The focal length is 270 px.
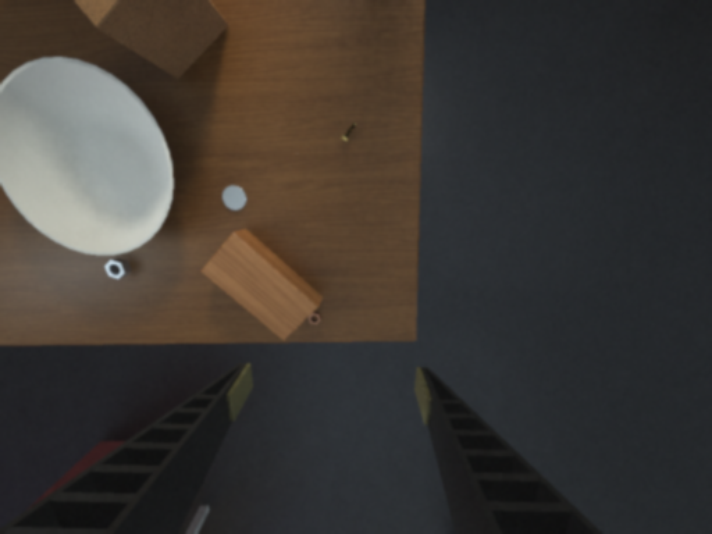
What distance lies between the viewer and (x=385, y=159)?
10.51 inches

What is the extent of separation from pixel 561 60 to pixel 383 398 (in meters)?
1.52

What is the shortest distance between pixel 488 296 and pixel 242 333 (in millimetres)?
1094

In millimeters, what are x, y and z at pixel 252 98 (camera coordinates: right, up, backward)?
(-100, 163, -257)

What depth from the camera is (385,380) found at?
1.28 meters

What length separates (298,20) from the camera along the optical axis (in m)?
0.24

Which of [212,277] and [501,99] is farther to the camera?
[501,99]

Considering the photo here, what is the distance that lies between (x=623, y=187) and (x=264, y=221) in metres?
1.36

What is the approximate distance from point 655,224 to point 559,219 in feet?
1.22

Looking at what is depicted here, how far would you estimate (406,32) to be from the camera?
0.785 feet

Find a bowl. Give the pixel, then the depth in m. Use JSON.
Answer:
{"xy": [82, 156], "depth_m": 0.273}

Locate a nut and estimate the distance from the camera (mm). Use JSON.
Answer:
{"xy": [116, 271], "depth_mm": 304}

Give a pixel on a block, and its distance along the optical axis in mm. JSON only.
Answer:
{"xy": [262, 282], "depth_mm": 273}

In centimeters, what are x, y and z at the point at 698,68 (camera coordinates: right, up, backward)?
(117.6, 68.0, -91.6)

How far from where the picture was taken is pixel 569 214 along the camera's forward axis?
3.458 ft

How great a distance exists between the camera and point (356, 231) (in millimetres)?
287

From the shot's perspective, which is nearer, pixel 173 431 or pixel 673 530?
pixel 173 431

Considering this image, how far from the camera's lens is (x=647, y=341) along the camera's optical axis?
118.0 centimetres

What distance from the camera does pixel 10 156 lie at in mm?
250

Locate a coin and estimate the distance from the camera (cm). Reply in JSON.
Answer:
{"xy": [234, 198], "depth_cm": 28.0}

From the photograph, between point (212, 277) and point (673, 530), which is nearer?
point (212, 277)
